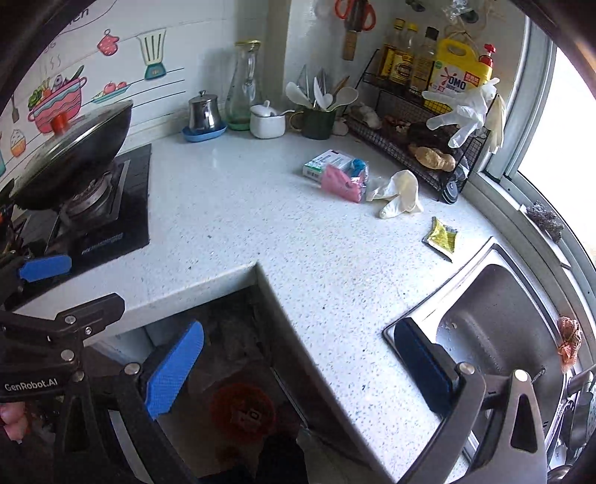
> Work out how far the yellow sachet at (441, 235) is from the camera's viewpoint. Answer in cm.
35.2
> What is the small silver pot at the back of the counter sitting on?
A blue dish.
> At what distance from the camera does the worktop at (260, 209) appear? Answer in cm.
35.2
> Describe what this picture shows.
A gripper's arms reach into a kitchen with a speckled pale counter, a stove on the left, a metal sink on the right, and bottles and utensils along the back.
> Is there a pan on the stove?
Yes, a dark pan with a lid is on the stove.
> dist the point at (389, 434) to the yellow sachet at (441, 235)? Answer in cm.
32.7
